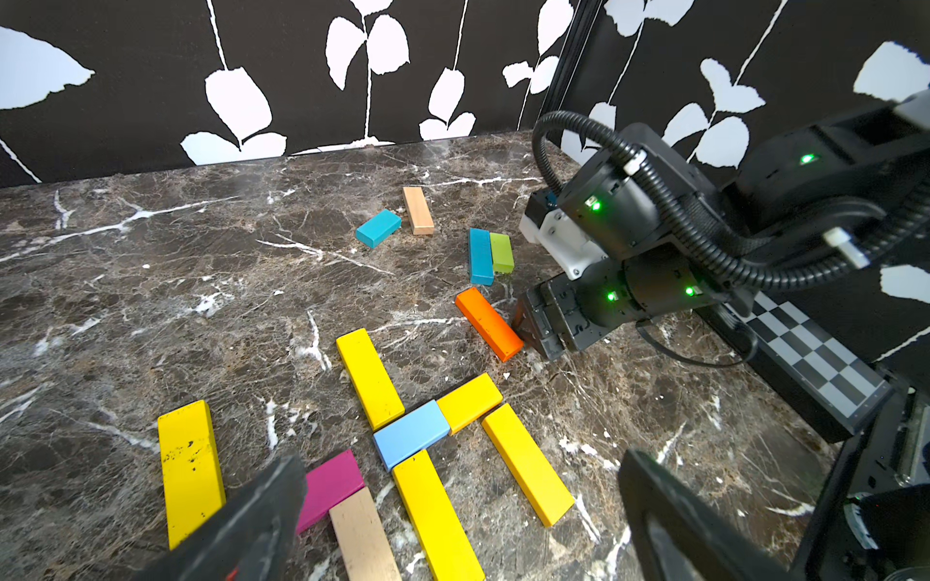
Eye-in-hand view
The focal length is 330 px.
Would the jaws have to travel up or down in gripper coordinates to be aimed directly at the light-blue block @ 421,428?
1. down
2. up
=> 1
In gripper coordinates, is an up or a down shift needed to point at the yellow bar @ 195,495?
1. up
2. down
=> 2
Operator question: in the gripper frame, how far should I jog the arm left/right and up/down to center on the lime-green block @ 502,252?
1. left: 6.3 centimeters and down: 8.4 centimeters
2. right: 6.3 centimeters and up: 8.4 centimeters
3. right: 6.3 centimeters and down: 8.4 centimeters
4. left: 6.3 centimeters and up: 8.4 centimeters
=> 3
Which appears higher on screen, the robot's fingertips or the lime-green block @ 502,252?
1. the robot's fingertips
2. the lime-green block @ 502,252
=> 2
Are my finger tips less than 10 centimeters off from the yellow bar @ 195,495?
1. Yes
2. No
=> 2
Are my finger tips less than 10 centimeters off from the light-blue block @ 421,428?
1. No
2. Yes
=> 1
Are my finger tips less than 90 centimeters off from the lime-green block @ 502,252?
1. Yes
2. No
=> 1
